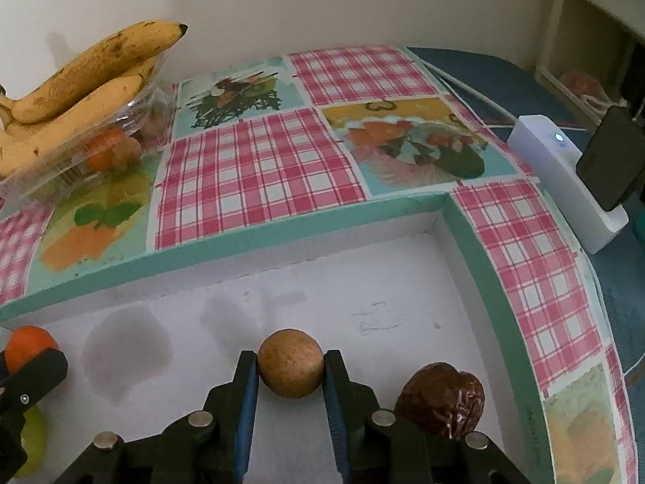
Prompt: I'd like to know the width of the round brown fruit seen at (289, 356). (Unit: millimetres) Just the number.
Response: 25

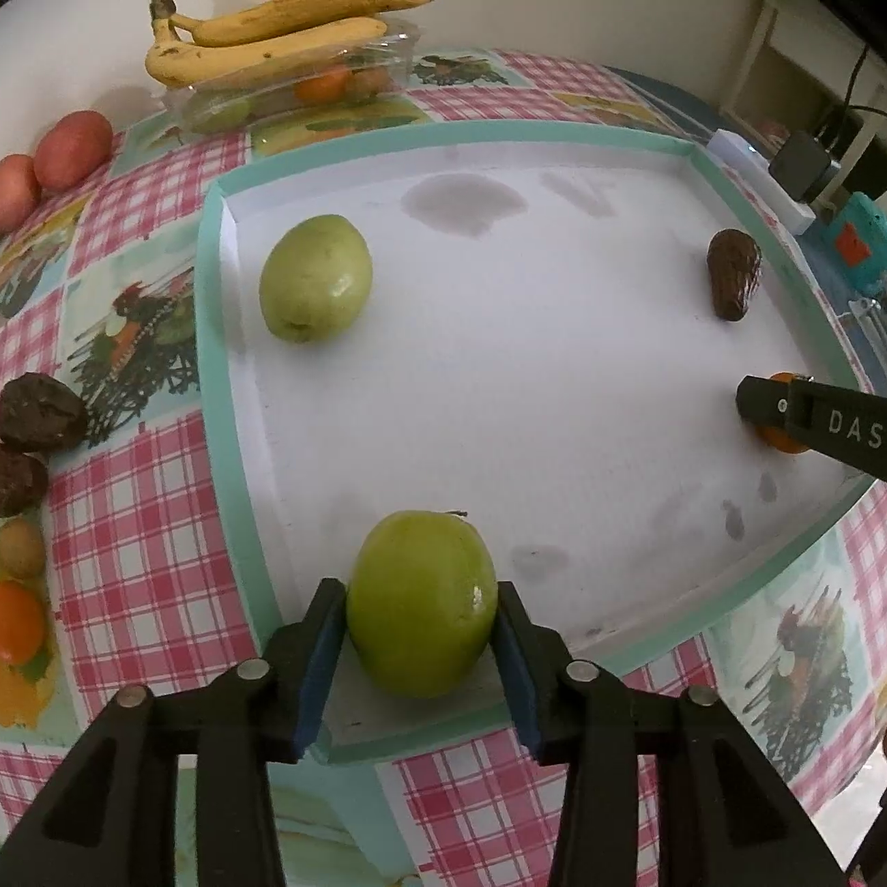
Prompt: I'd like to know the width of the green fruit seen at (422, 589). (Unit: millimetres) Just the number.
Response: 36

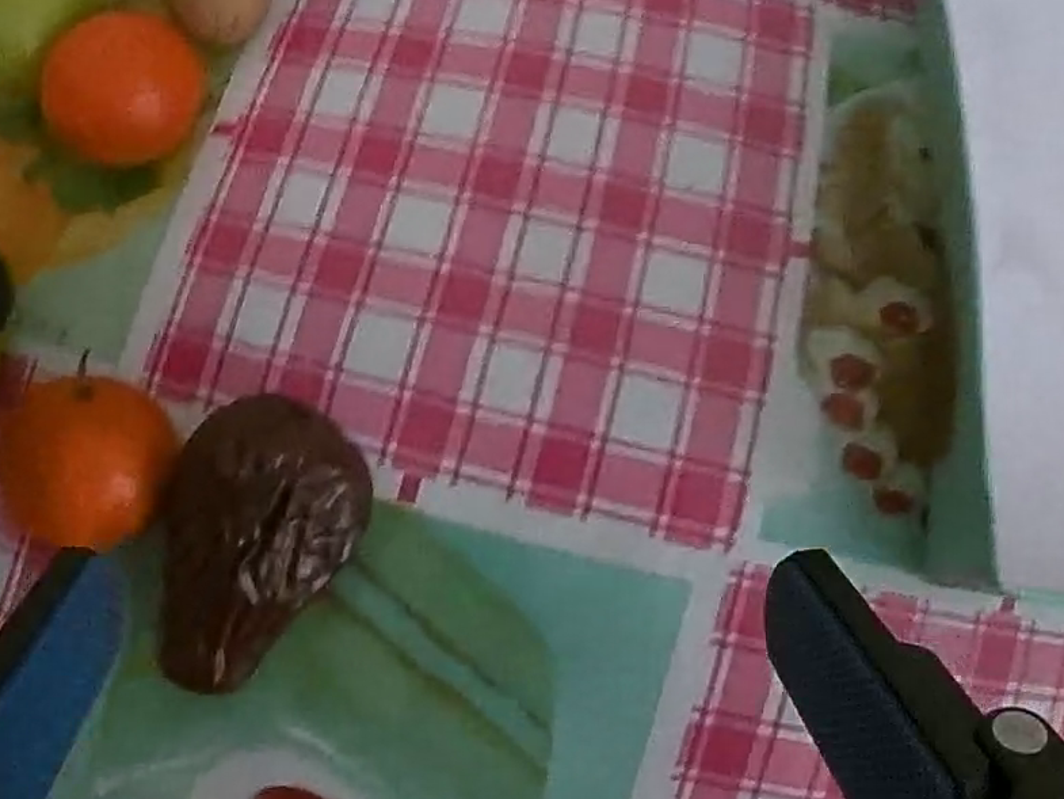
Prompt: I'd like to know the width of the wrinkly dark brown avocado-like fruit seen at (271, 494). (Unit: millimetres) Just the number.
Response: 32

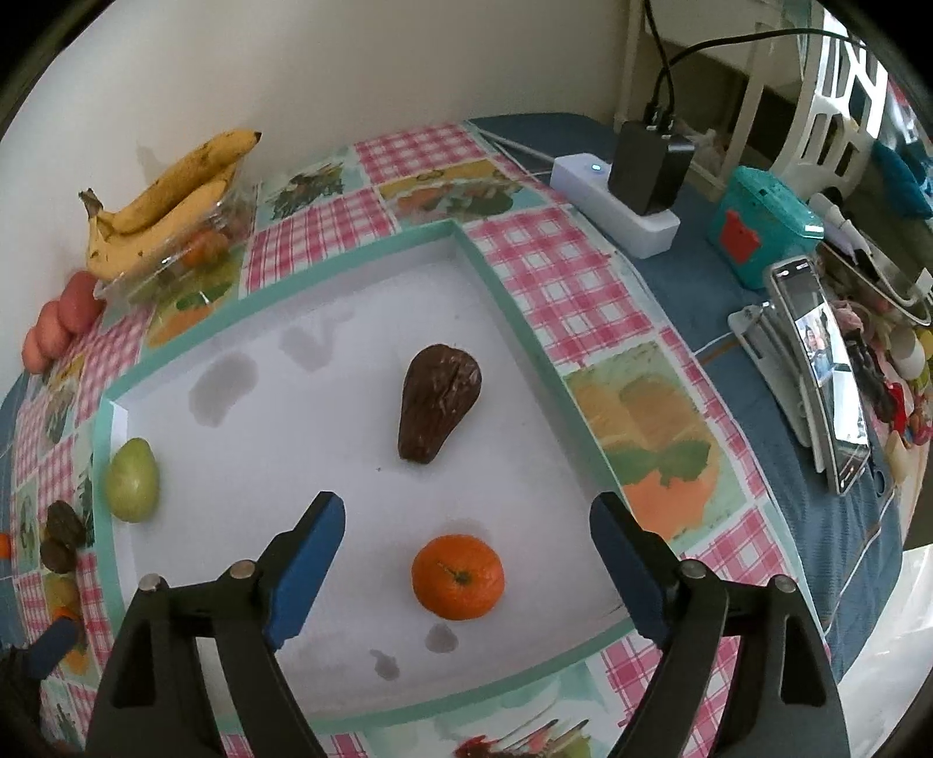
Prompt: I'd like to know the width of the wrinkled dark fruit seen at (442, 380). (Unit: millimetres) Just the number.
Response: 30

